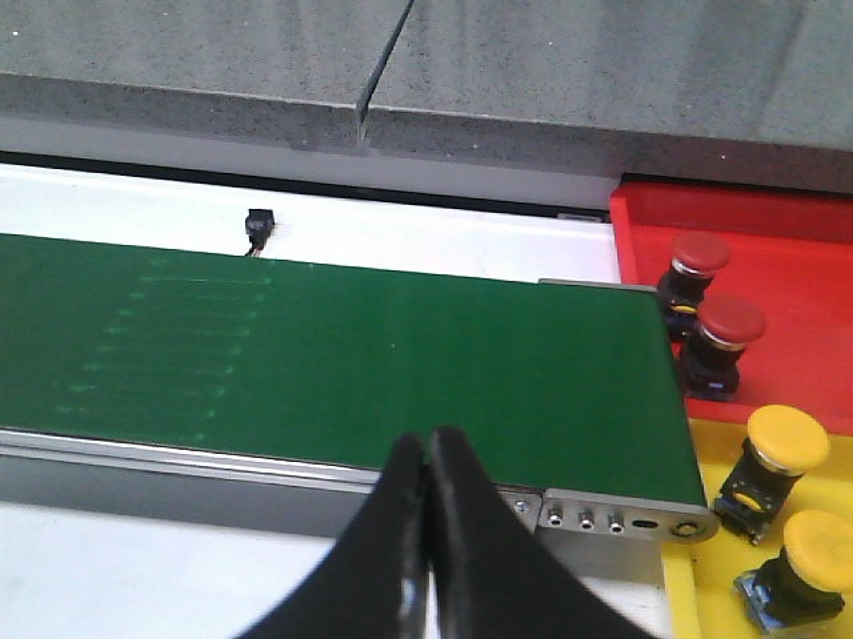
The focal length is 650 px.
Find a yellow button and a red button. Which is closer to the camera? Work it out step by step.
Yellow button: pixel (819, 538), depth ~ 28.8 cm
Red button: pixel (729, 318), depth ~ 38.7 cm
Comparison: 28.8 < 38.7
Answer: yellow button
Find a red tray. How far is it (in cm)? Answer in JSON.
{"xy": [789, 240], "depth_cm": 56.8}
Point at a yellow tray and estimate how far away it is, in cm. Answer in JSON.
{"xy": [700, 571], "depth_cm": 35.4}
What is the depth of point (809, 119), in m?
0.54
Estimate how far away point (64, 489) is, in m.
0.36
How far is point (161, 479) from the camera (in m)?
0.34
